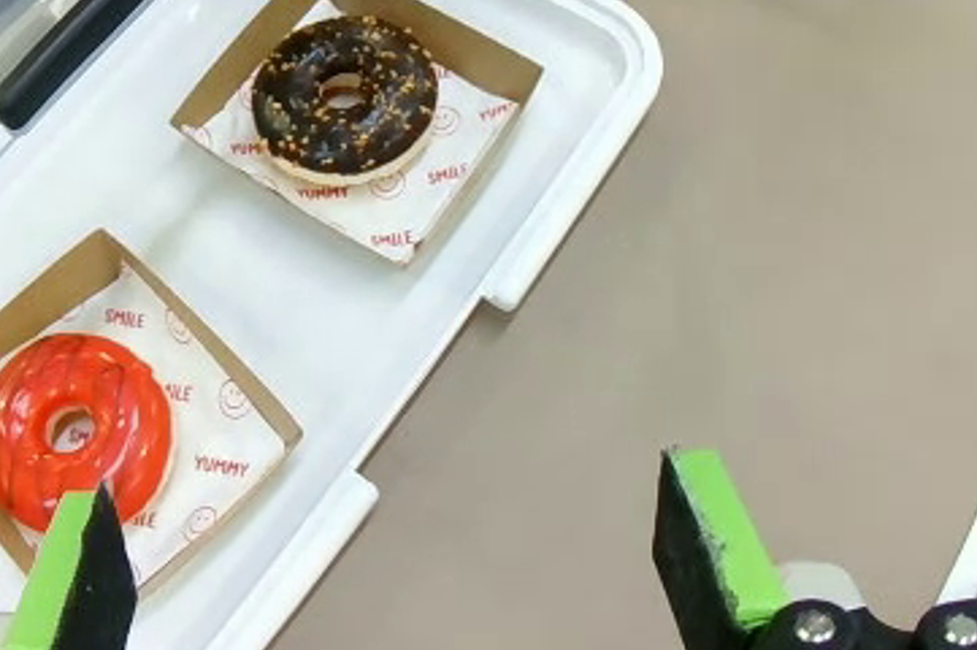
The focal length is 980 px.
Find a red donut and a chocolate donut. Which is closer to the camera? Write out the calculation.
Red donut: at (63, 375), depth: about 42.2 cm
Chocolate donut: at (358, 58), depth: about 49.2 cm
Comparison: 42.2 < 49.2
Closer: red donut
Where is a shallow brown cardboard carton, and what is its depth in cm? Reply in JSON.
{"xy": [461, 50], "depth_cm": 50.8}
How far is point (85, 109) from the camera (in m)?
0.519
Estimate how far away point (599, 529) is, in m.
0.415
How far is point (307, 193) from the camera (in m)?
0.478
